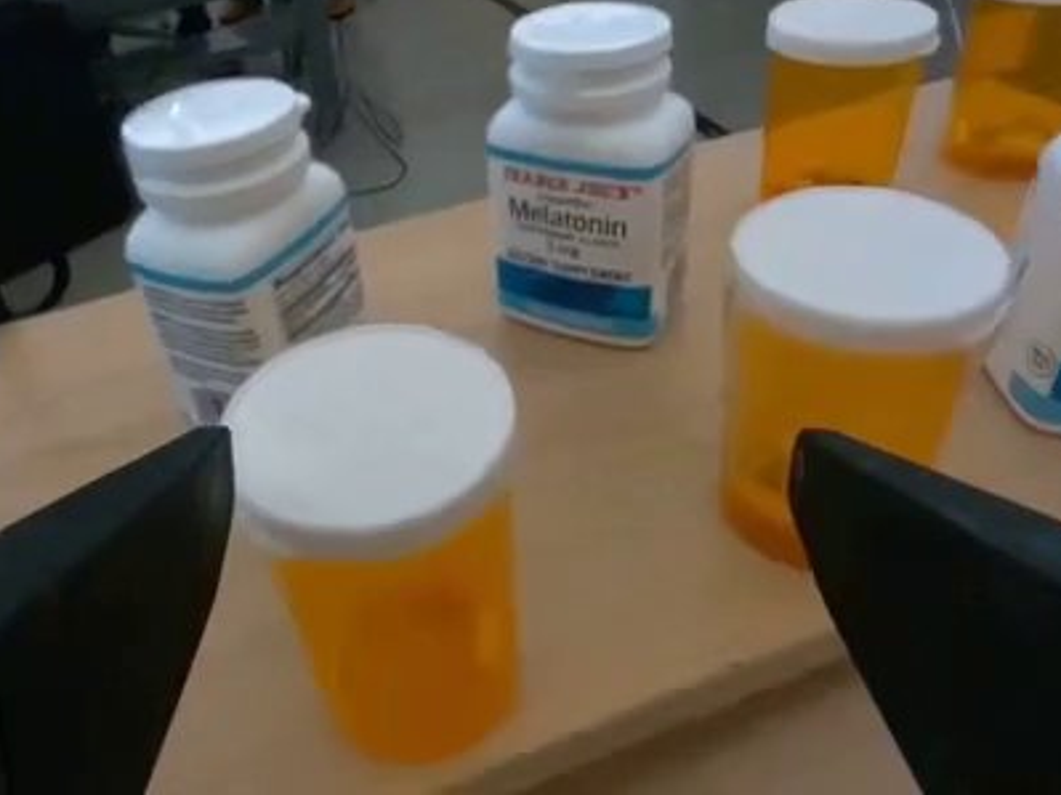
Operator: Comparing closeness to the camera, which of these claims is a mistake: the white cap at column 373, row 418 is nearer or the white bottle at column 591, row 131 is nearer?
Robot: the white bottle is nearer
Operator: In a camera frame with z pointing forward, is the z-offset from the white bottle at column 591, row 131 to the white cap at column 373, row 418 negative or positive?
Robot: negative
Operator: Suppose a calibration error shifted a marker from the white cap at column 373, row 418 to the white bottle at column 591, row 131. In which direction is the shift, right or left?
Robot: right
